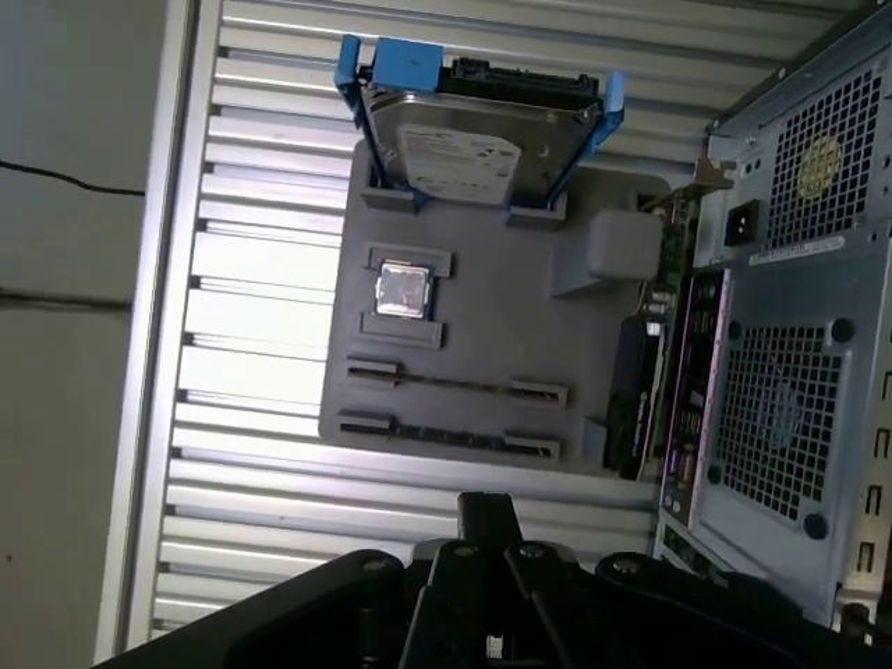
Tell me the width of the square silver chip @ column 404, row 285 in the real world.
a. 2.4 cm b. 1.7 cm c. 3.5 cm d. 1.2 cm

c

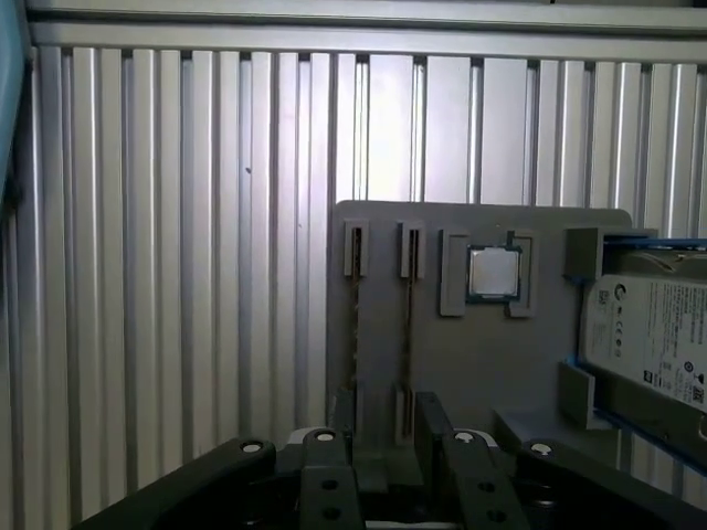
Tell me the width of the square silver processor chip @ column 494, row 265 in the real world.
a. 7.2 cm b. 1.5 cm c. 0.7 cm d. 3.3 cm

d

